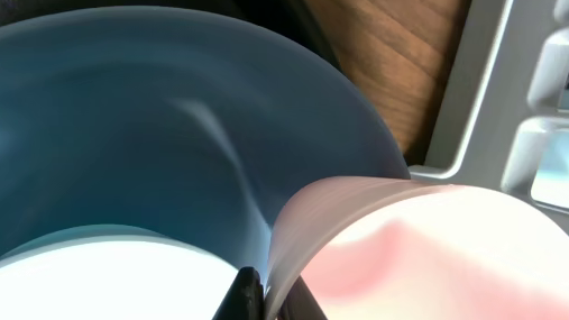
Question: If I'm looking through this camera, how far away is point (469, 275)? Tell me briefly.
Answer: Somewhere near 125 mm.

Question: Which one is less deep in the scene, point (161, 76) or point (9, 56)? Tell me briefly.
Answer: Looks like point (9, 56).

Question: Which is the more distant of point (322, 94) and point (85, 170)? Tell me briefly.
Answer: point (322, 94)

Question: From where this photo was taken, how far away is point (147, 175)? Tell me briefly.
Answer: About 145 mm.

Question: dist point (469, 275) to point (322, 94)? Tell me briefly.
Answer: ~91 mm

